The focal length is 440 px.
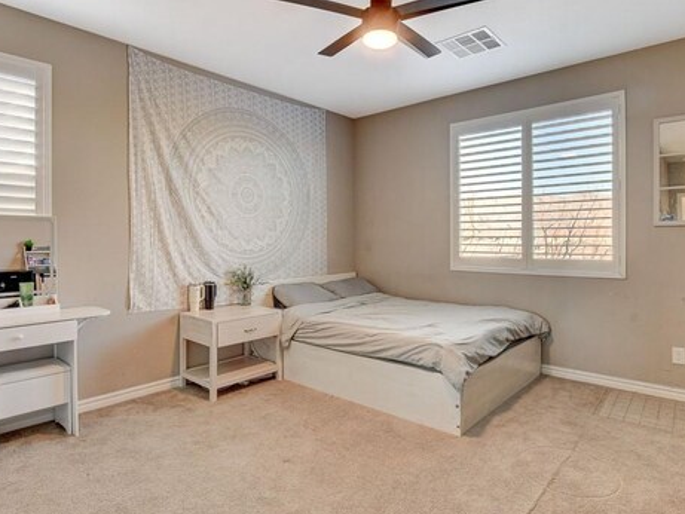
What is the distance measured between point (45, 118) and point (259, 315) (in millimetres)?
2017

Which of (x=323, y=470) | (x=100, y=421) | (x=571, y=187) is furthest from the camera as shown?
(x=571, y=187)

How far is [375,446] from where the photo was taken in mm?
2578

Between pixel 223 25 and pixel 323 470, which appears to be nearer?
pixel 323 470

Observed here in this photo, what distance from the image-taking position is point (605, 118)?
3.50 m

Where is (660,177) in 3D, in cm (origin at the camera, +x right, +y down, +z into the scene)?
(236, -59, 328)

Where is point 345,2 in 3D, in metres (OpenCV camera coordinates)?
(0.02, -1.57, 2.66)

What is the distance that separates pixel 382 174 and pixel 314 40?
2.06 m

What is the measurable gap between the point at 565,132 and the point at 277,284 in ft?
9.49

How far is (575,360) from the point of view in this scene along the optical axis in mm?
3720

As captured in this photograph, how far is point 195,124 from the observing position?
356 centimetres

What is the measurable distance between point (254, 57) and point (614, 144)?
292 cm

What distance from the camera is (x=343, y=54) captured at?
3.36 meters

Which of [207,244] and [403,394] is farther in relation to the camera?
[207,244]

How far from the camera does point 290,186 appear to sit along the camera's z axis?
4.40m

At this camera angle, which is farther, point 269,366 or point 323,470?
point 269,366

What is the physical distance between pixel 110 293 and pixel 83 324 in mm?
270

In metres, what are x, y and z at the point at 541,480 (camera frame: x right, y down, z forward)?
(0.99, 1.11, 2.22)

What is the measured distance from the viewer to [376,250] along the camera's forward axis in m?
5.06

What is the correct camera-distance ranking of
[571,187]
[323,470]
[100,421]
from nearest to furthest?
[323,470] → [100,421] → [571,187]

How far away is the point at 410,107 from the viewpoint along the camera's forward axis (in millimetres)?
4696

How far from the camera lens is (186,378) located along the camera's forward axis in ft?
11.5

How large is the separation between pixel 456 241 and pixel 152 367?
2.98 metres
